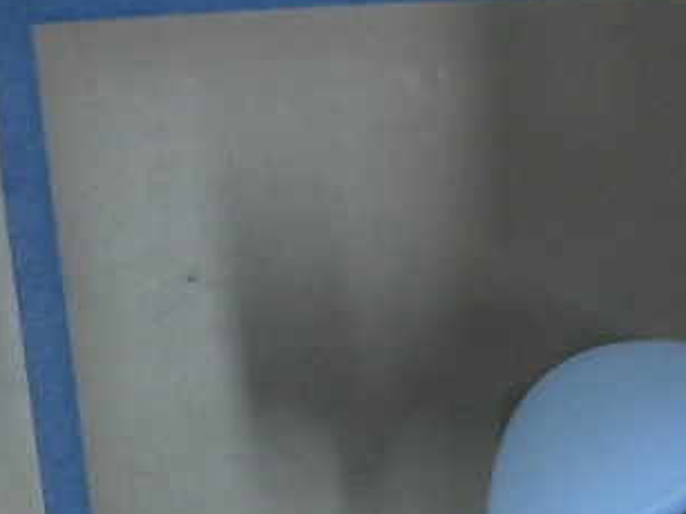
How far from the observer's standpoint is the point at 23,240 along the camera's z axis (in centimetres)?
21.9

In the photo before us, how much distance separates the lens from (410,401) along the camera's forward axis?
0.732ft

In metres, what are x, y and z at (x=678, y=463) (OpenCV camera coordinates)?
(0.042, 0.026, 0.126)

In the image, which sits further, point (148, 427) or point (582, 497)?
point (148, 427)

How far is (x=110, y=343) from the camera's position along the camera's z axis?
0.22m

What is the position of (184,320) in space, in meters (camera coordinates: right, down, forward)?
(-0.034, 0.014, 0.221)

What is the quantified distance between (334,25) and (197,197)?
4.4cm

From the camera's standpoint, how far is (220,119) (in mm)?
214

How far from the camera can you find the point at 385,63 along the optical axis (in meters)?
0.21

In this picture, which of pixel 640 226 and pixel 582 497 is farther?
pixel 640 226

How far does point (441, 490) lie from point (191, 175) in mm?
87

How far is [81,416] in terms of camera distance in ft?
0.74

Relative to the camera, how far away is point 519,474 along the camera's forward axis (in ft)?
0.57

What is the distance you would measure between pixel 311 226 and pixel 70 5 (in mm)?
64

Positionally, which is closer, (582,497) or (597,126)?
(582,497)

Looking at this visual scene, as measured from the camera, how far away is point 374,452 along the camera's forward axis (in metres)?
0.23

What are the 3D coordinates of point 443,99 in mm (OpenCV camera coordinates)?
(20, -32, 213)

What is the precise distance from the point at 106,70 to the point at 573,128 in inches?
3.74

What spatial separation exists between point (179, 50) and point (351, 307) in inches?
2.46

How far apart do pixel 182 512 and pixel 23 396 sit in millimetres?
43

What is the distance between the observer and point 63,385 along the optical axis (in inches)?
8.82
